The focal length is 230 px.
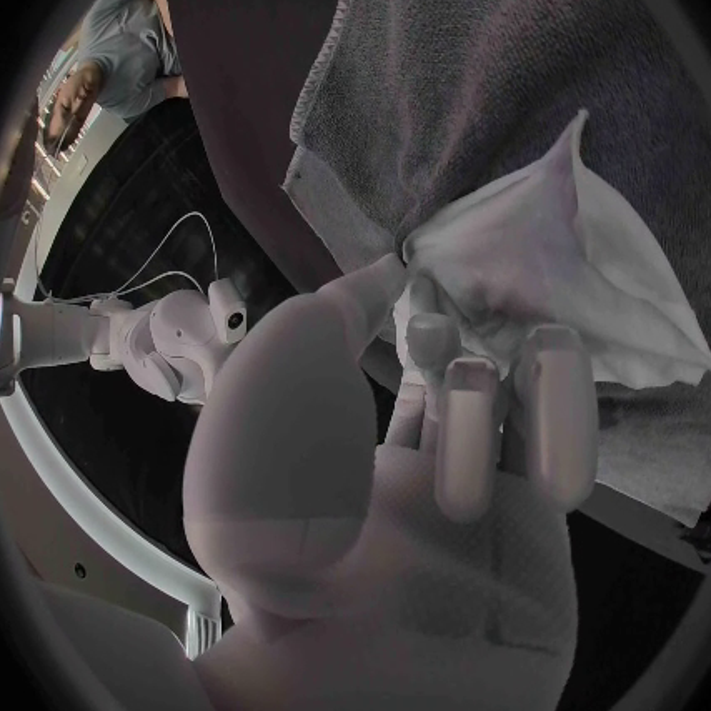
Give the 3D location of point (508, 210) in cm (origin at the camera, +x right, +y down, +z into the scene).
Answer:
(5.4, -4.1, 6.2)

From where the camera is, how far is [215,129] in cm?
19.3

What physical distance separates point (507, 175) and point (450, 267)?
0.056 metres

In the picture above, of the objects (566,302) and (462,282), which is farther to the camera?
(462,282)

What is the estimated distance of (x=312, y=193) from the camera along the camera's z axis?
15.5 cm

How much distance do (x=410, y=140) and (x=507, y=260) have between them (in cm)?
5.6

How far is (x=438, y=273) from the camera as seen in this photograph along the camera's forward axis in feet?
0.389

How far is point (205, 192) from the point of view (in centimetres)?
83.1

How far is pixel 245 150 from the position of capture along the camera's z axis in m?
0.188

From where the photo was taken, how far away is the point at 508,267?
0.080 meters

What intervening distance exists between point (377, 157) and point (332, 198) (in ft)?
0.207

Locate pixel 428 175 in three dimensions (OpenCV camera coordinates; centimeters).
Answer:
(2.8, -5.7, 7.4)

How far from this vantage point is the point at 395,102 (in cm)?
6.1

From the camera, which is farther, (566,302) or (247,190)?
(247,190)

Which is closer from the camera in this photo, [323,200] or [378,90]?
[378,90]

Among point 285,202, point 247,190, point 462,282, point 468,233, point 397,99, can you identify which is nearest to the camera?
point 397,99

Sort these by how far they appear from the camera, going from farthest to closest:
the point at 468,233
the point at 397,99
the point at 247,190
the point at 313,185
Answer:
the point at 247,190, the point at 313,185, the point at 468,233, the point at 397,99

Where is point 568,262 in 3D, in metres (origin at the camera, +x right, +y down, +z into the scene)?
(0.074, -0.026, 0.054)

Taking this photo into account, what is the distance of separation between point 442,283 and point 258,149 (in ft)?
0.639

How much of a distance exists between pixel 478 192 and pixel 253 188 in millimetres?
293

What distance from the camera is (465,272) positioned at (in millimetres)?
104

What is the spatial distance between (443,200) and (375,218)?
54 mm

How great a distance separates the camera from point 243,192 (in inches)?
11.67
